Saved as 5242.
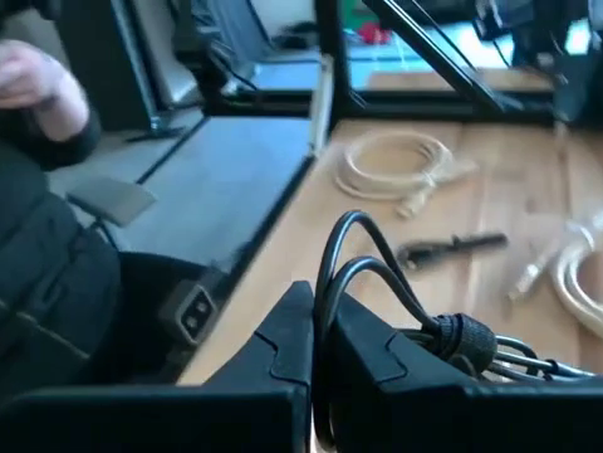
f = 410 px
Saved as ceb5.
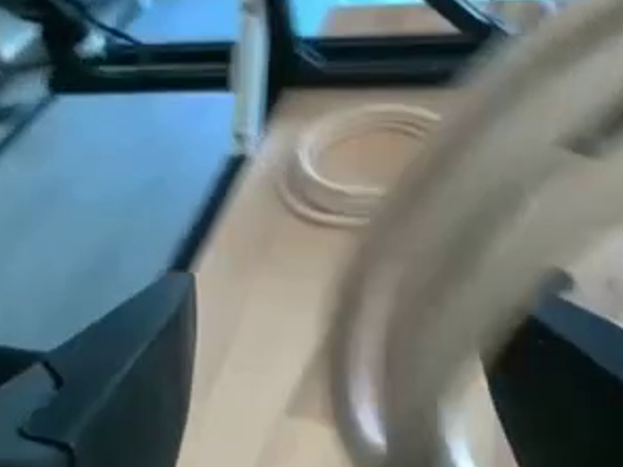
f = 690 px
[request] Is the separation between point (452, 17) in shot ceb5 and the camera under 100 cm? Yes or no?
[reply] Yes.
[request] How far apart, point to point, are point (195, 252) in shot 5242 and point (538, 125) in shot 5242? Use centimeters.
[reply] 142.8 cm.
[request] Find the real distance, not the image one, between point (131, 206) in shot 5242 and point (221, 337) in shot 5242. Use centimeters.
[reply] 43.1 cm.
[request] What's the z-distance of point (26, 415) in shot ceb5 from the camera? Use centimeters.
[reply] 6.2 cm.
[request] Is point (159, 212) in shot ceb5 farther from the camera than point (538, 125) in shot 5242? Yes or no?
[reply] Yes.
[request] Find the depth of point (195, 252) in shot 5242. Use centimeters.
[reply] 173.7 cm.
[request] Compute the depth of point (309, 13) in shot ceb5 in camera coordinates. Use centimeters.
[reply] 75.2 cm.
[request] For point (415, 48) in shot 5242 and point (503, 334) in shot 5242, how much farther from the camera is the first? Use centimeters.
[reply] 21.0 cm.
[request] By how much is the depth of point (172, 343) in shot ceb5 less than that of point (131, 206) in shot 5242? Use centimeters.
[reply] 64.4 cm.
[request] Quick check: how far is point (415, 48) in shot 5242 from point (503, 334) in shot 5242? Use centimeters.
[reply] 39.9 cm.
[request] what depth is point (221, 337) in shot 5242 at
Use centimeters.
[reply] 40.0 cm.
